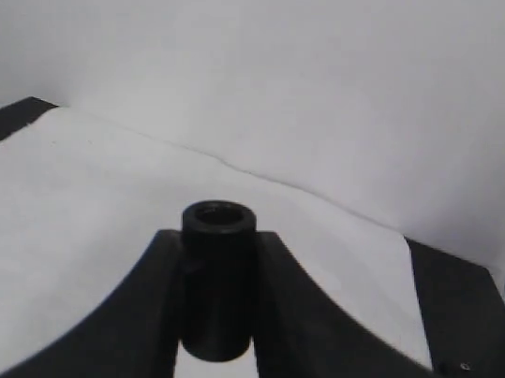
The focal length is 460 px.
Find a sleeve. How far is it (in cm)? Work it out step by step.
Position in the image: (217, 290)
Endpoints: (219, 200), (221, 361)
Span in the image = √((221 − 219)² + (361 − 200)²) = 161 px
Real span ≈ 3.6 cm
Depth = focal length × real span ÷ span in the image = 460 × 3.6 ÷ 161 = 10.3 cm
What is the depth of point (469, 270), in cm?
66.9
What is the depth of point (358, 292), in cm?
55.2
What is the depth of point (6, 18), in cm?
75.1
